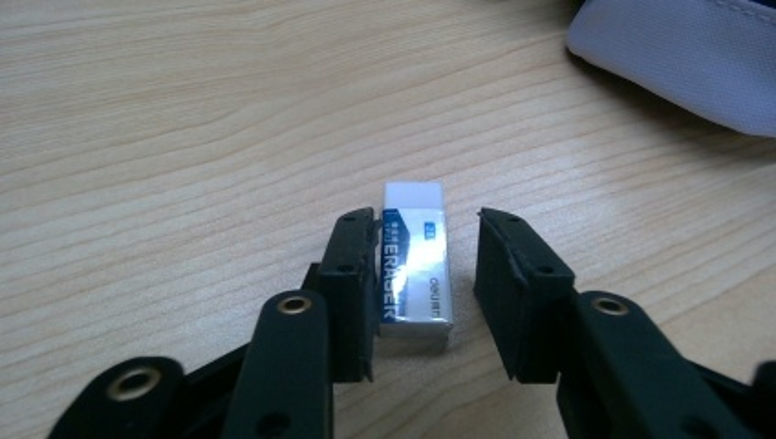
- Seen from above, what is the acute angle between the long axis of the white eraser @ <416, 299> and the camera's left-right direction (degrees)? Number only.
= 89
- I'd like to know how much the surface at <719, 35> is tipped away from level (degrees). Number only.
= 77
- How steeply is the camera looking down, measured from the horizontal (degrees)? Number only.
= 58
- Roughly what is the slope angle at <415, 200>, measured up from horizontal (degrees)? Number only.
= 4
